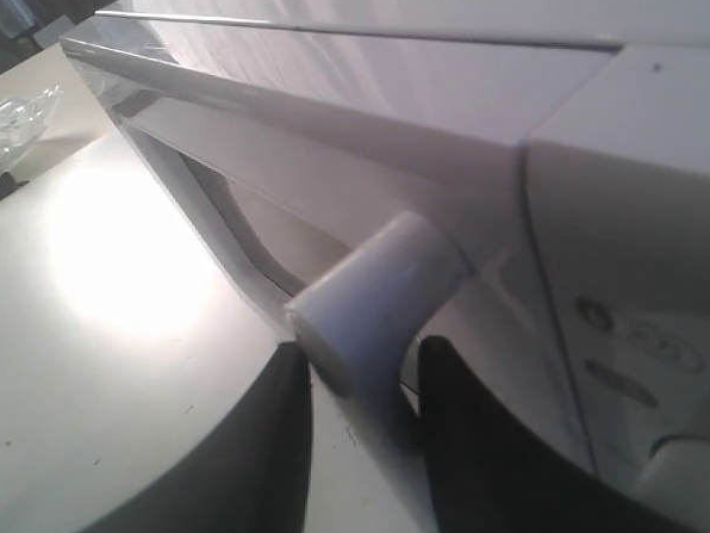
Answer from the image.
What's the extra depth of pixel (195, 324) beyond pixel (76, 457), in inches? Answer in JSON. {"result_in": 2.5}
Work out whether pixel (192, 313) or pixel (188, 413) is the more distant one. Answer in JSON. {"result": "pixel (192, 313)"}
How do pixel (112, 453) and pixel (99, 369) compare, which is closer to the camera? Answer in JSON. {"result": "pixel (112, 453)"}
Say the depth of pixel (85, 413). Measure in inches. Answer in JSON. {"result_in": 18.1}
